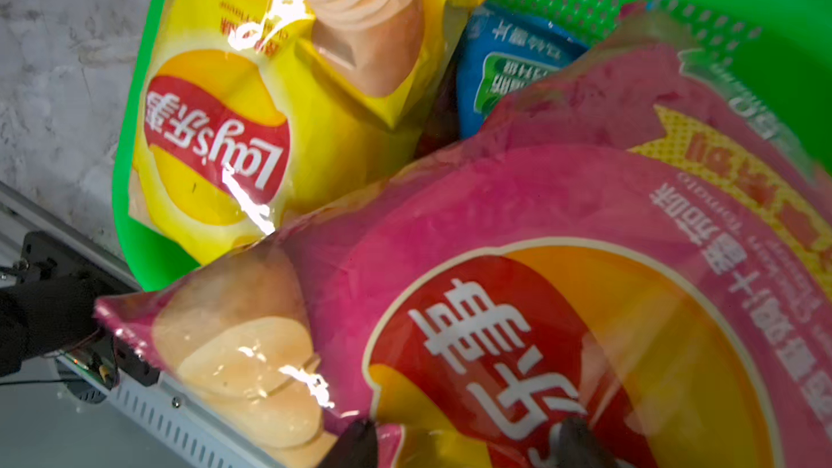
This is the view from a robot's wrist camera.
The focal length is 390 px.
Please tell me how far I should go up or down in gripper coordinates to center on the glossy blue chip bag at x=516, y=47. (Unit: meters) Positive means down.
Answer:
-0.073
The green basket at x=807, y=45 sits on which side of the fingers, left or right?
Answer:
right
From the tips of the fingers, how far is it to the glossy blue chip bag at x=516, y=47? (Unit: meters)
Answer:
0.168
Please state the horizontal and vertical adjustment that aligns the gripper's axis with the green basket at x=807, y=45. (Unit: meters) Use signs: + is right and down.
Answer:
0.138, -0.077
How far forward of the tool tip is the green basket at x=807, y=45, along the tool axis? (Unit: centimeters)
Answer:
11.0
